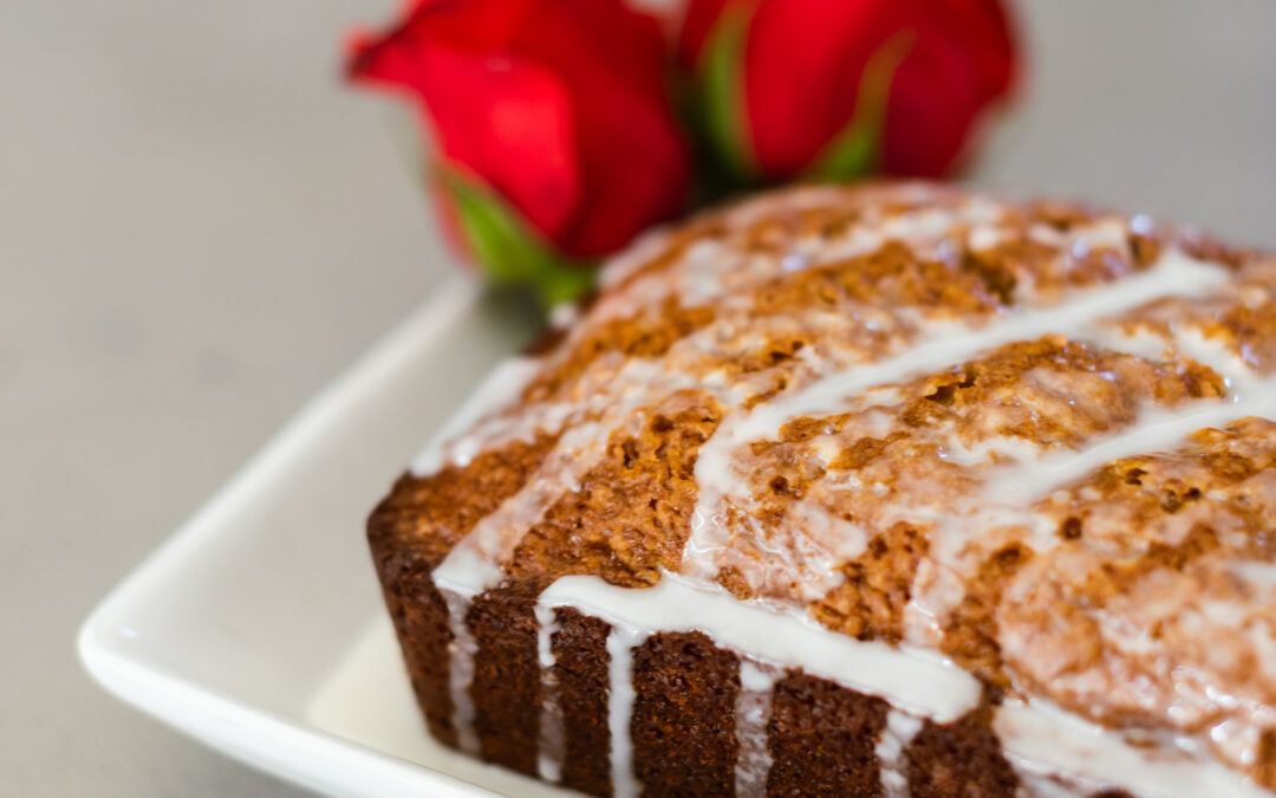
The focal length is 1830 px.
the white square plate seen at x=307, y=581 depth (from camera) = 13.3 in
